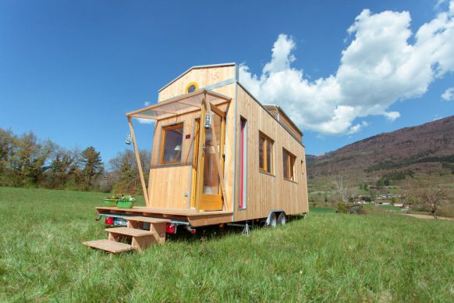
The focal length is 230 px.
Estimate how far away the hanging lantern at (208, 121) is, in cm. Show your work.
Edges: (207, 114), (207, 128)
Actual span ≈ 24.7 cm
Span in the image = 128 - 114 = 14 px
Depth = focal length × actual span / span in the image = 230 × 24.7 / 14 = 405.8 cm
